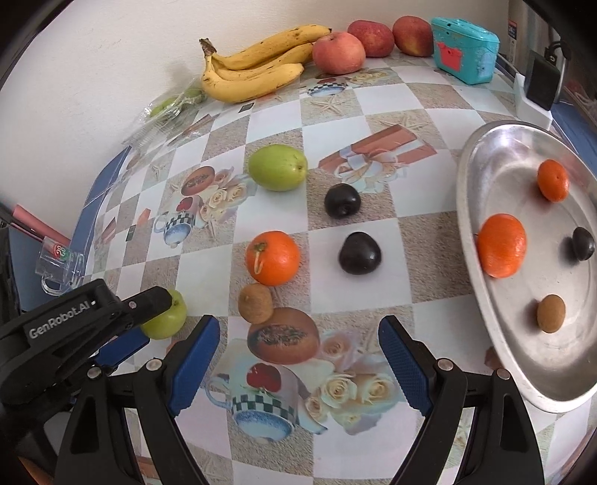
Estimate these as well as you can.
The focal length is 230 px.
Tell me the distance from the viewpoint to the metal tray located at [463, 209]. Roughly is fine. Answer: about 4 in
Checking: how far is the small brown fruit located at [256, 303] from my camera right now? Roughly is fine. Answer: about 6 in
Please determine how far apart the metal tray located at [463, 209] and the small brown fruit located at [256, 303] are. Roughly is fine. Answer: about 5 in
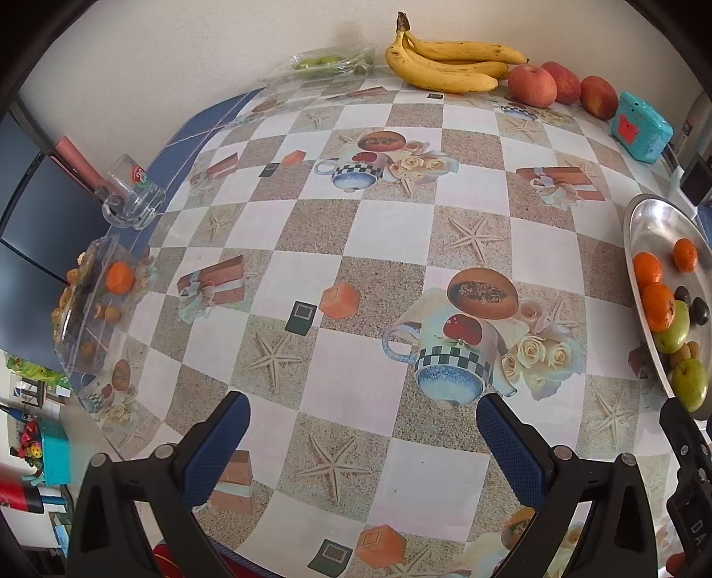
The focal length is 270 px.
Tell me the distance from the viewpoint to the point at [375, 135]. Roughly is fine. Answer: about 10 in
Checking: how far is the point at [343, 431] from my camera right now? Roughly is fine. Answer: about 7 in
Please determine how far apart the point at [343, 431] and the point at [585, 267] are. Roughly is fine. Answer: about 9 in
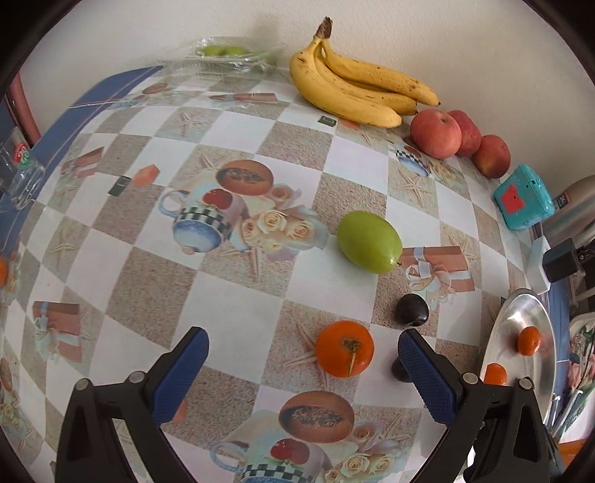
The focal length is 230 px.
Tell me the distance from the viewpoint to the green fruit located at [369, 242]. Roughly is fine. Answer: about 6 in
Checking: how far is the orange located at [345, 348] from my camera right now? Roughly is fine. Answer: about 5 in
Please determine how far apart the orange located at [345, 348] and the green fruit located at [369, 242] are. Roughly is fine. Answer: about 3 in
